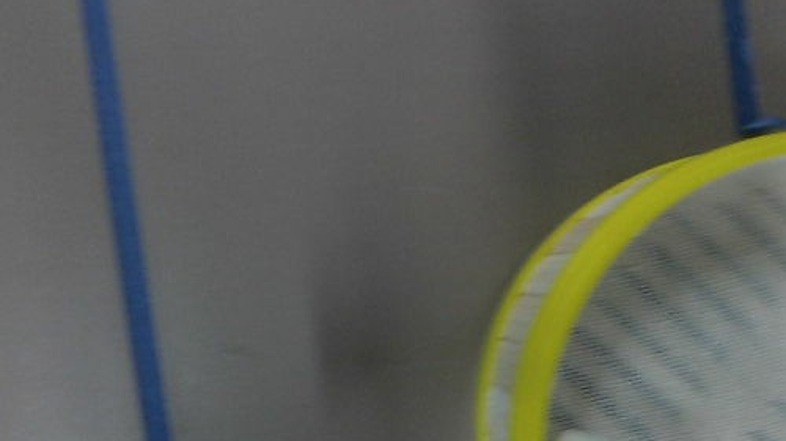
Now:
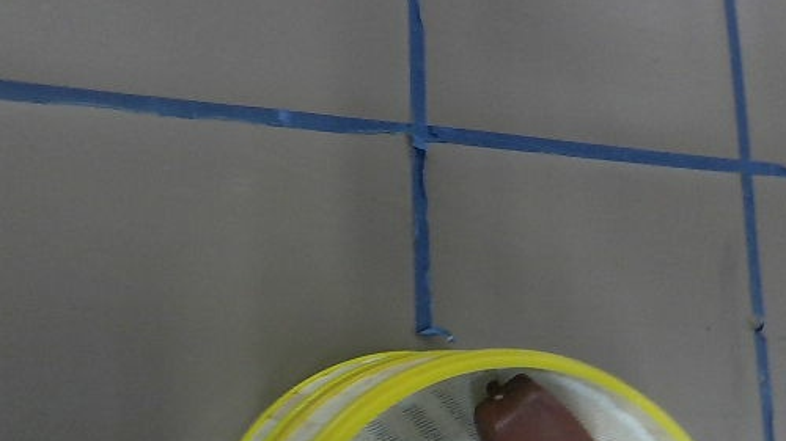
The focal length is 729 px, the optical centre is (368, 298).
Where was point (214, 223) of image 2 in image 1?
[447, 9]
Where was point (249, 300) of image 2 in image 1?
[503, 107]
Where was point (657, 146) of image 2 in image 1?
out of view
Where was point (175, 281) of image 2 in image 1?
[406, 93]
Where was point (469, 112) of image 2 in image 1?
out of view
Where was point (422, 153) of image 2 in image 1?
out of view
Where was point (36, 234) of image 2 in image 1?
[232, 54]
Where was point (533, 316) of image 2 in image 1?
out of view
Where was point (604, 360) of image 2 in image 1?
out of view
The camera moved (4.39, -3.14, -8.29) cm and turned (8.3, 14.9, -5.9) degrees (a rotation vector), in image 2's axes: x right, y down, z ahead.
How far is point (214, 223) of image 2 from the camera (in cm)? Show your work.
Match in image 1: (447, 9)
Lens distortion: small
Without the rotation = (447, 9) rotated by (-8.3, -14.9, 5.9) degrees = (280, 125)
Parallax in y = 125 − 223 = -98 px
Pixels from centre = 125 − 298 = -173 px
Depth = (focal length × move down − pixels from centre × move ahead) ÷ parallax = (729 × (-3.14) − (-173) × (-8.29)) ÷ (-98) = (-2289.06 − 1434.17) ÷ (-98) = -3723.23 ÷ (-98) = 38.0 cm
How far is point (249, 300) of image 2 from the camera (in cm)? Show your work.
Match in image 1: (503, 107)
Lens distortion: small
Without the rotation = (503, 107) rotated by (-8.3, -14.9, 5.9) degrees = (324, 224)
Parallax in y = 224 − 300 = -76 px
Pixels from centre = 224 − 298 = -74 px
Depth = (focal length × move down − pixels from centre × move ahead) ÷ parallax = (729 × (-3.14) − (-74) × (-8.29)) ÷ (-76) = (-2289.06 − 613.46) ÷ (-76) = -2902.52 ÷ (-76) = 38.2 cm
